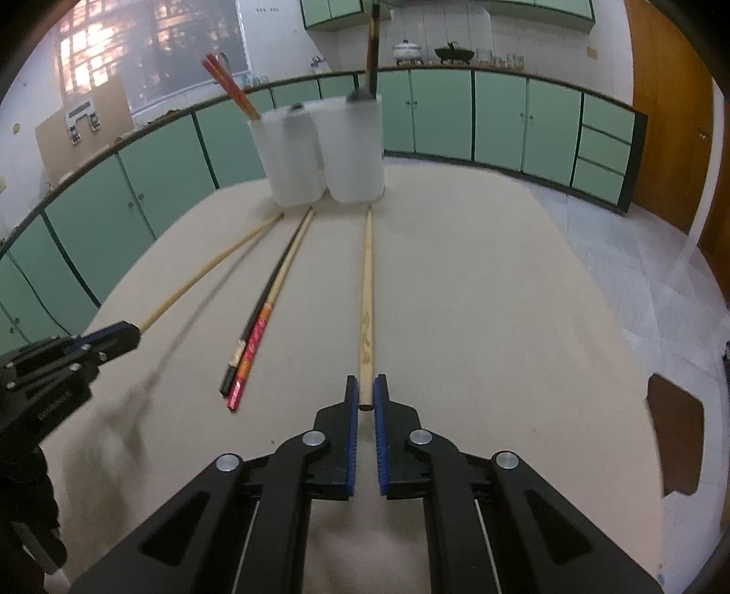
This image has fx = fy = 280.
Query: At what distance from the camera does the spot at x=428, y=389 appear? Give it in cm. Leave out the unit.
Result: 14.8
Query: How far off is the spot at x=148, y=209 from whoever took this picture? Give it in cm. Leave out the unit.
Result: 96.4
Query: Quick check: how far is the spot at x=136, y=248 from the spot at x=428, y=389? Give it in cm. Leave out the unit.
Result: 144.0
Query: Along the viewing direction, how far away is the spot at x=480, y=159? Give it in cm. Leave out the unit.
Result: 166.1
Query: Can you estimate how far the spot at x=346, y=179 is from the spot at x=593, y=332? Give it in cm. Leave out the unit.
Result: 28.6
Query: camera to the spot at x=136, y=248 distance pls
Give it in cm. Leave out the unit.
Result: 97.8
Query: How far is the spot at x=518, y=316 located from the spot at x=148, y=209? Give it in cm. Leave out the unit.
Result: 146.1
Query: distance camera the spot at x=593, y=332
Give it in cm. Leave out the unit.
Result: 15.3
